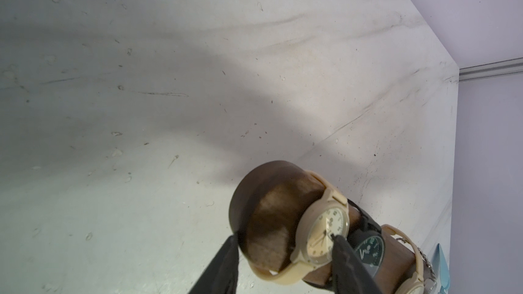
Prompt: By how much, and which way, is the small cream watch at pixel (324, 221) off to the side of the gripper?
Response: Roughly 16 mm right for the small cream watch at pixel (324, 221).

